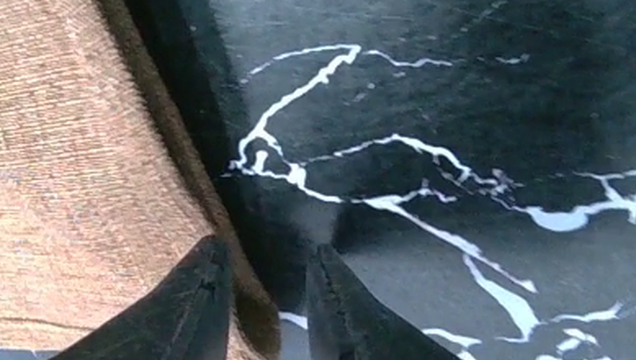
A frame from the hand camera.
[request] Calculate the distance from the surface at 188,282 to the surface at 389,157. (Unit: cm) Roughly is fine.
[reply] 5
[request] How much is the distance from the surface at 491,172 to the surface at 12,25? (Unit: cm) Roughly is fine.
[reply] 10
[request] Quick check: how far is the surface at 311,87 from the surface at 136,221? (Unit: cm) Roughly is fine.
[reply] 5
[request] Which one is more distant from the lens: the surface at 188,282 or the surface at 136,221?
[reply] surface at 136,221
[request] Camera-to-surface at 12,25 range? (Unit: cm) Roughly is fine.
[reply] 14
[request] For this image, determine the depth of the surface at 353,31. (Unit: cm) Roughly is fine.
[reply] 13
